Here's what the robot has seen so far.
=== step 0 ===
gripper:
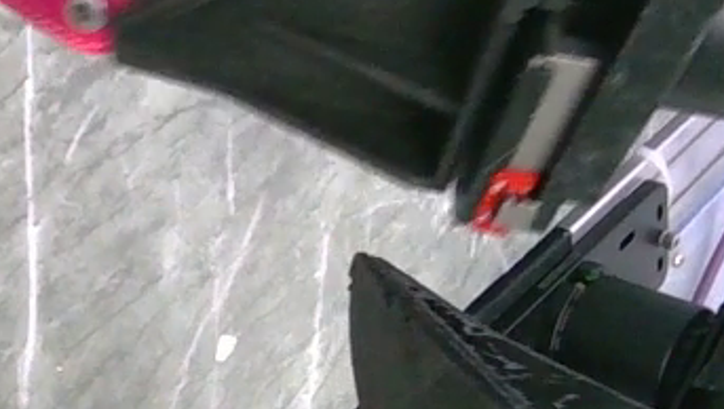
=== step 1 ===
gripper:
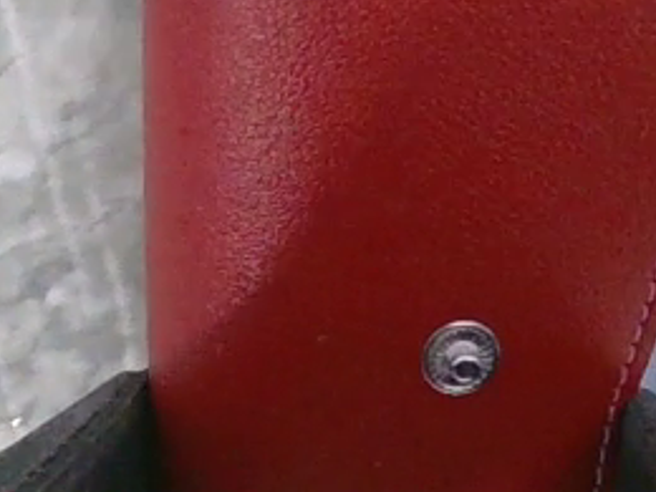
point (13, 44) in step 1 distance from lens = 0.143 m.
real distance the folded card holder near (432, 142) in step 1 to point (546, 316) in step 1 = 0.024 m.
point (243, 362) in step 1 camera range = 0.126 m.
